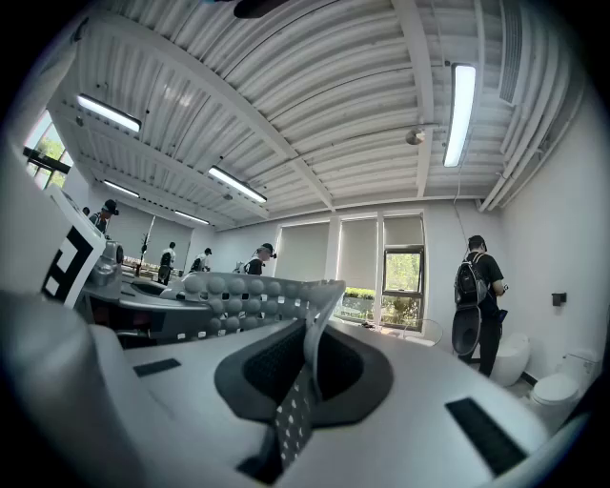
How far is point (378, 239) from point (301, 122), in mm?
Between point (378, 239) and point (301, 122), the distance is 2207 mm.
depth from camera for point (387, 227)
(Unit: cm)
The range from the camera to point (387, 227) is 254 cm.
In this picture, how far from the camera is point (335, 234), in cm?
The range from the camera to point (335, 234) is 294 cm.
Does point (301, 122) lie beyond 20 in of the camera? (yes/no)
Yes.
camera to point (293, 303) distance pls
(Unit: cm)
From where the picture was taken, point (293, 303) is about 21 cm away.
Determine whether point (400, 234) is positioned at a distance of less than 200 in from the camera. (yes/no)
Yes.
